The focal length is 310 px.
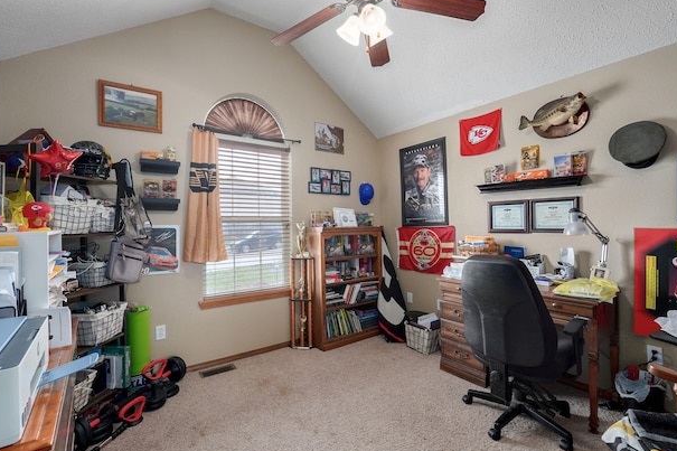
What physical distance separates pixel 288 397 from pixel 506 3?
3.23 m

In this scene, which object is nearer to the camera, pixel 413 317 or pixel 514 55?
pixel 514 55

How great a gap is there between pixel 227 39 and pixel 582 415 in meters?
4.15

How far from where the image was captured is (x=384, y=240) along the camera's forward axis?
3792 mm

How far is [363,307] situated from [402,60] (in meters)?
2.67

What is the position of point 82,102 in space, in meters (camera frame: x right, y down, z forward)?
(-1.93, -0.93, 2.38)

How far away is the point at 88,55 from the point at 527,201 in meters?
3.70

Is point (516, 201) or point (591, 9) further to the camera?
point (516, 201)

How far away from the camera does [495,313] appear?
181cm

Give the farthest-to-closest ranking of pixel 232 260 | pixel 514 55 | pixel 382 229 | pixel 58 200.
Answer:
pixel 382 229 > pixel 232 260 > pixel 514 55 > pixel 58 200

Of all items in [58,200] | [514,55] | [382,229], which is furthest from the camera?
[382,229]

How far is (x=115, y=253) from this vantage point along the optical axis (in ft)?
7.21

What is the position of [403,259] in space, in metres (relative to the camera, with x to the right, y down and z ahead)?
(0.78, 0.40, 3.78)

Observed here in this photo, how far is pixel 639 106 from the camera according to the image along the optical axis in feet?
6.91

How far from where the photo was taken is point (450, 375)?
8.69ft

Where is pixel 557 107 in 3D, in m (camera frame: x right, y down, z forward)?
(1.71, -0.92, 2.42)

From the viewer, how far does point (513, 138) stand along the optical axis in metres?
2.77

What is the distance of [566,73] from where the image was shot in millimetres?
2402

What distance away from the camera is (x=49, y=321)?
1376 millimetres

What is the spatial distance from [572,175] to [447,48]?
143cm

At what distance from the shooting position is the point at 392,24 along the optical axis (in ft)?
8.77

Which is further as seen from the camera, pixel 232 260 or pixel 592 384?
pixel 232 260

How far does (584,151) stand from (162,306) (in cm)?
359
